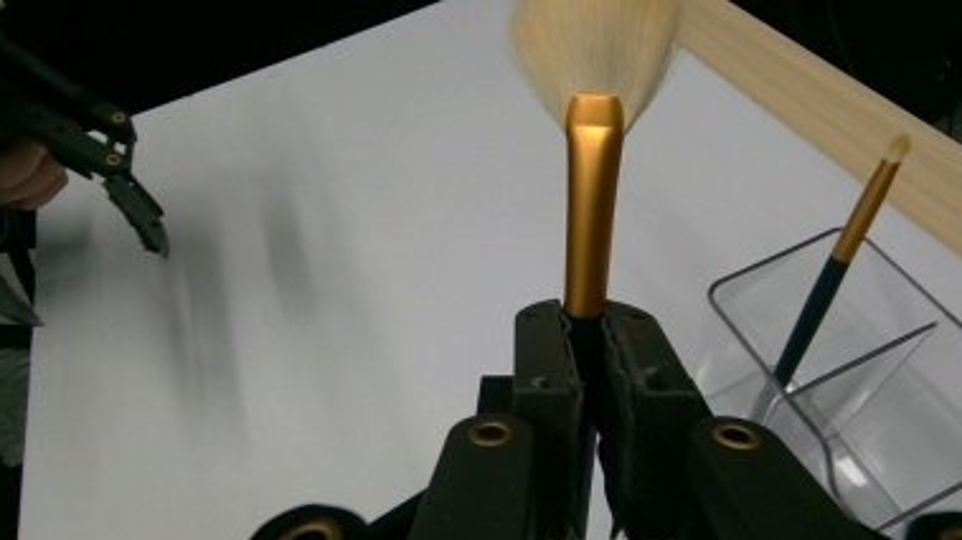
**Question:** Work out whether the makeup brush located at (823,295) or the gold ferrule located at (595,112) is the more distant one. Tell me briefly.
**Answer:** The makeup brush sits farther back.

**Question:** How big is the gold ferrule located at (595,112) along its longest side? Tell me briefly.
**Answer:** It comes to about 3.7 centimetres.

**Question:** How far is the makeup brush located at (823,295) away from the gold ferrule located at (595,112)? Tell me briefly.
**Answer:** Roughly 14.9 centimetres in a straight line.

